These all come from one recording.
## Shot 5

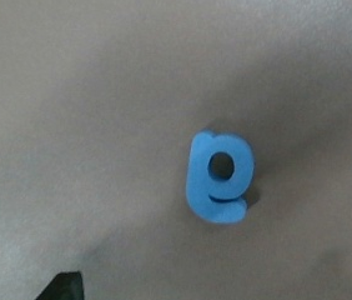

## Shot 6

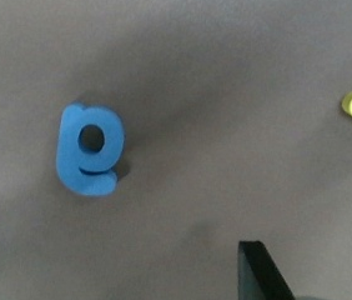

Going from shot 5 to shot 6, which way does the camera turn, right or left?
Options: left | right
right
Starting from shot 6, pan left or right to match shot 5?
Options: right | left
left
